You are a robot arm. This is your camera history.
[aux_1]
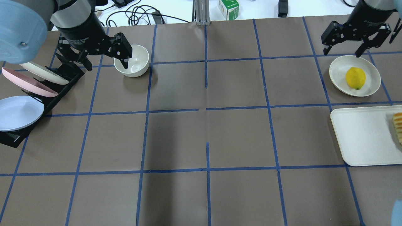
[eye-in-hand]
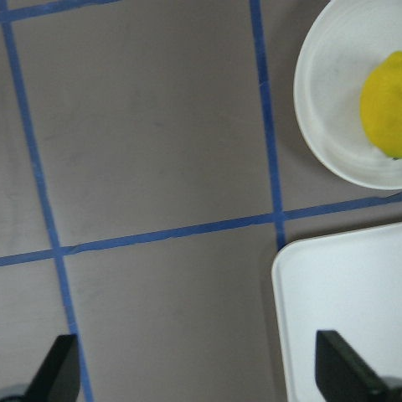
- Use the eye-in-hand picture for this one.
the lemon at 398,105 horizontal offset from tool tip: Right 0.185 m
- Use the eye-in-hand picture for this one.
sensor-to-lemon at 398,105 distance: 0.330 m
